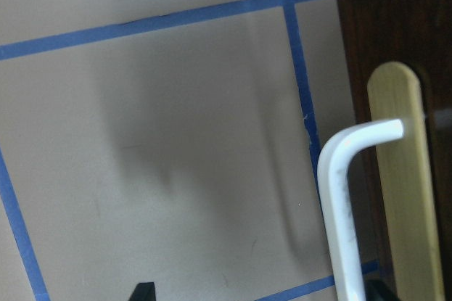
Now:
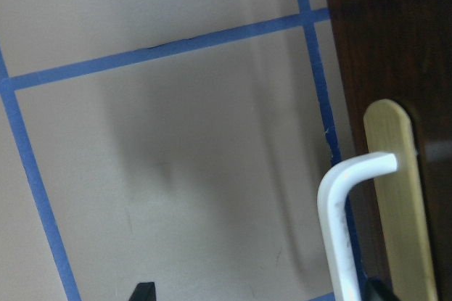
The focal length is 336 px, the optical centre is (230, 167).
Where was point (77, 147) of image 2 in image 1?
[42, 127]
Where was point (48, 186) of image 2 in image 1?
[10, 168]
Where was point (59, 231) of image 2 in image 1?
[22, 215]
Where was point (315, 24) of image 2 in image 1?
[296, 4]
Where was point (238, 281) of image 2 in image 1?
[211, 270]
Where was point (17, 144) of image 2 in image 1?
out of view
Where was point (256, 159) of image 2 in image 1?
[232, 145]
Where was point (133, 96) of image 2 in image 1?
[103, 74]
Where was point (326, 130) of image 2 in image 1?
[304, 116]
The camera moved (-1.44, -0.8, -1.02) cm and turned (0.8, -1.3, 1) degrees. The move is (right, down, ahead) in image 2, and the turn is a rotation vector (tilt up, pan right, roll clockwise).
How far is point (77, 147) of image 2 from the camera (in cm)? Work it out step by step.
Match in image 1: (42, 127)
Lens distortion: small
Corrected for the turn = (42, 127) rotated by (-0.8, 1.3, -1) degrees = (52, 135)
Shift in x = 52 - 77 = -25 px
Pixels from centre = 52 - 230 = -178 px
Depth = (focal length × move right - pixels from centre × move ahead) / shift = (336 × (-1.44) - (-178) × (-1.02)) / (-25) = (-483.84 - 181.56) / (-25) = -665.4 / (-25) = 26.6 cm
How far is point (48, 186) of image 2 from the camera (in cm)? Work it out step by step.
Match in image 1: (10, 168)
Lens distortion: small
Corrected for the turn = (10, 168) rotated by (-0.8, 1.3, -1) degrees = (21, 176)
Shift in x = 21 - 48 = -27 px
Pixels from centre = 21 - 230 = -209 px
Depth = (focal length × move right - pixels from centre × move ahead) / shift = (336 × (-1.44) - (-209) × (-1.02)) / (-27) = (-483.84 - 213.18) / (-27) = -697.02 / (-27) = 25.8 cm
